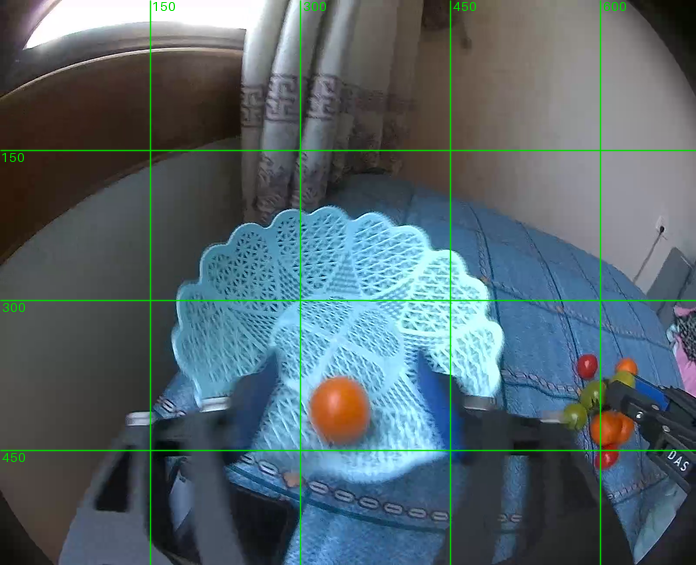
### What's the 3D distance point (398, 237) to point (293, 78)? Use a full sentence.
Point (293, 78) lies at a distance from point (398, 237) of about 18.6 cm.

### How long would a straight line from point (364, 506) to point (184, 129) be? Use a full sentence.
Measured point to point, point (364, 506) and point (184, 129) are 34.7 cm apart.

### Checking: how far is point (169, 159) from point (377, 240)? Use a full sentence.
In the real scene, point (169, 159) and point (377, 240) are separated by 22.7 cm, point to point.

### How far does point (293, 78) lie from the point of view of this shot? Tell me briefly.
In camera coordinates, point (293, 78) has a depth of 19.2 cm.

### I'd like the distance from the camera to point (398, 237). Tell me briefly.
The depth of point (398, 237) is 24.6 cm.

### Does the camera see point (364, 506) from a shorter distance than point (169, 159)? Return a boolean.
true

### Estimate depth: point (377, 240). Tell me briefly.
The camera's distance to point (377, 240) comes out to 25.2 cm.

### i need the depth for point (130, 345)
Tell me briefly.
The camera depth at point (130, 345) is 20.6 cm.

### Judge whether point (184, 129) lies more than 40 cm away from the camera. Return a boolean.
false

